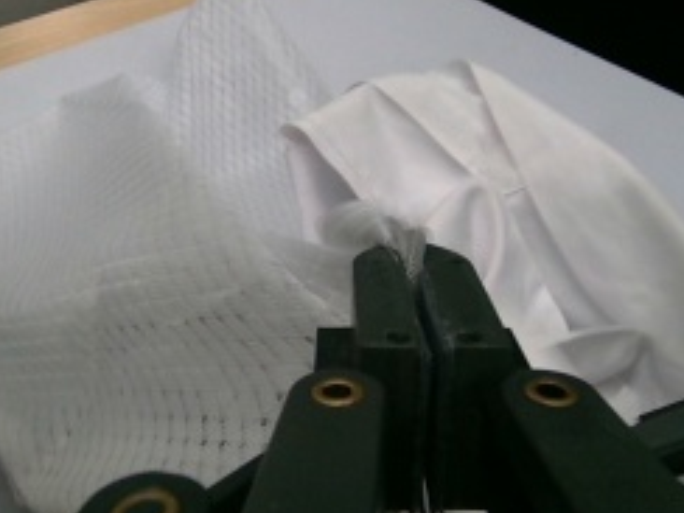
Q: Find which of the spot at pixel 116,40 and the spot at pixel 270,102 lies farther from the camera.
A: the spot at pixel 116,40
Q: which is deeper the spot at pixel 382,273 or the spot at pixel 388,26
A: the spot at pixel 388,26
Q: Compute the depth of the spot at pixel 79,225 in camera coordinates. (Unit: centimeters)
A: about 28.2 cm
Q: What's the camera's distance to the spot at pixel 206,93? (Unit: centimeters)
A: about 34.8 cm
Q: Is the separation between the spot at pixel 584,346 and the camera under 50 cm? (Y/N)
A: Y
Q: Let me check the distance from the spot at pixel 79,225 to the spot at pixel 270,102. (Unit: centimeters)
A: about 12.4 cm
